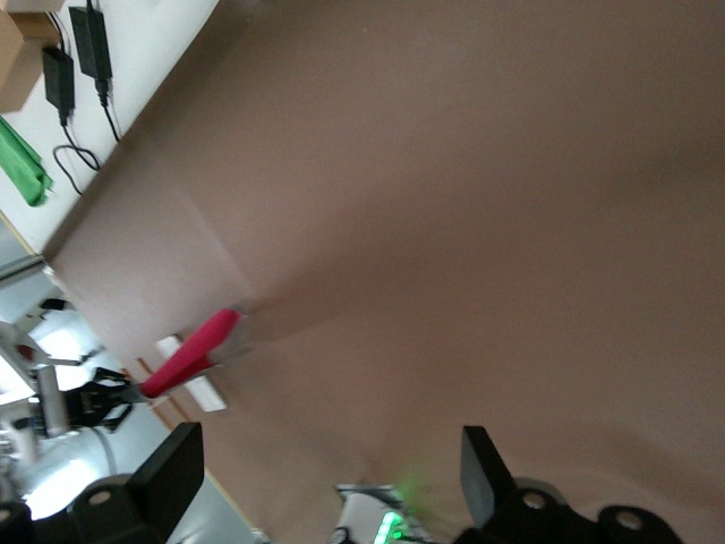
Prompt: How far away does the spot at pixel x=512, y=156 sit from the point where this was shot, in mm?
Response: Approximately 529 mm.

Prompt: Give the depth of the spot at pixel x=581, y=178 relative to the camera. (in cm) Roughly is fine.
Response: Approximately 50 cm.

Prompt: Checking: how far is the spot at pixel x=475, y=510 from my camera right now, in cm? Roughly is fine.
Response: Approximately 13 cm.

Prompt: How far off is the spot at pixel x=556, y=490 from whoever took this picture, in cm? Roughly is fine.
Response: Approximately 74 cm.

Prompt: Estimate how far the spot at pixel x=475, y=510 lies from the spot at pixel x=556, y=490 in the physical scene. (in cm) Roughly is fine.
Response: Approximately 75 cm.

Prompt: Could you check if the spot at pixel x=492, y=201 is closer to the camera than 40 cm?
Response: No.

